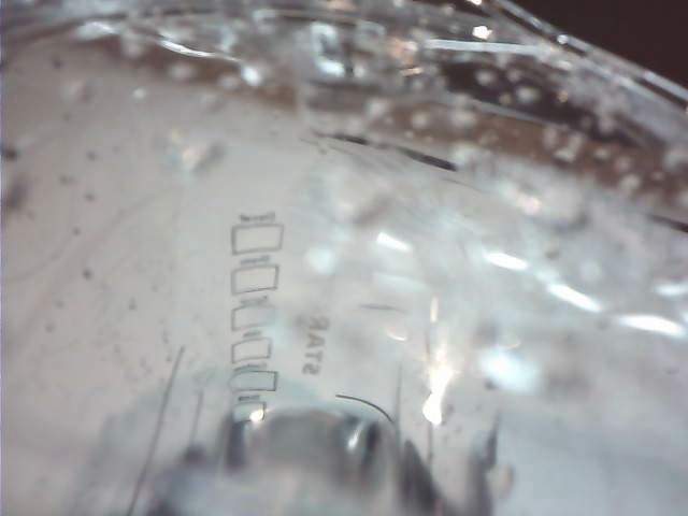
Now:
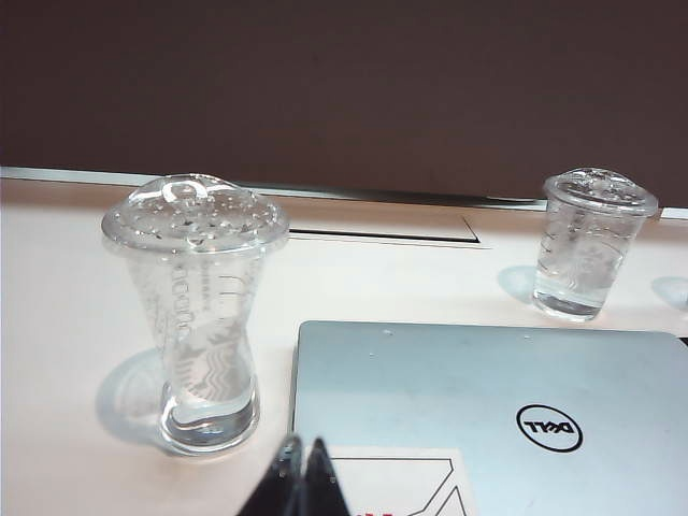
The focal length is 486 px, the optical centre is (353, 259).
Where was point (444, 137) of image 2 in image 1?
out of view
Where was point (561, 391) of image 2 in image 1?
out of view
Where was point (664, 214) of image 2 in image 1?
out of view
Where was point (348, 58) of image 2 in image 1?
out of view
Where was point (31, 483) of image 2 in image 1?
out of view
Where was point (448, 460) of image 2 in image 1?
out of view
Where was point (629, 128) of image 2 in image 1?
out of view
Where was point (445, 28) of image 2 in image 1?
out of view
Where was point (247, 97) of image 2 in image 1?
out of view
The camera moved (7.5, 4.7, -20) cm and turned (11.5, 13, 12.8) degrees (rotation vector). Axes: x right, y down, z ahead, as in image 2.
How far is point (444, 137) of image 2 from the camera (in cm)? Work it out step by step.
Same point in image 1: out of view, so can't triangulate
Depth ≈ 70.3 cm
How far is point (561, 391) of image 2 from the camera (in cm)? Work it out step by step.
Same point in image 1: out of view, so can't triangulate
Depth ≈ 34.7 cm
